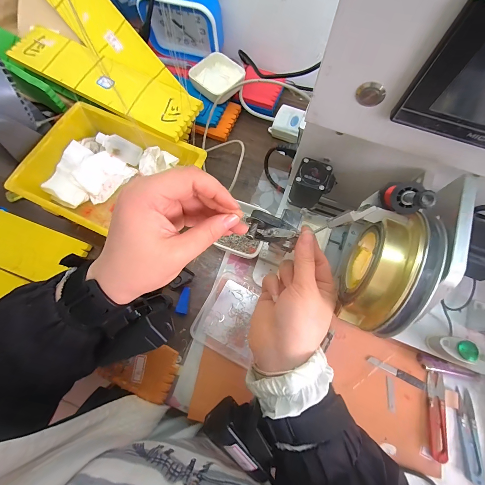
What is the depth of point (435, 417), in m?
0.323
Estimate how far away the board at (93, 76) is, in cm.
42.1
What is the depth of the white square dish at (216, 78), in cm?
47.4
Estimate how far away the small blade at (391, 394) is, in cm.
34.3
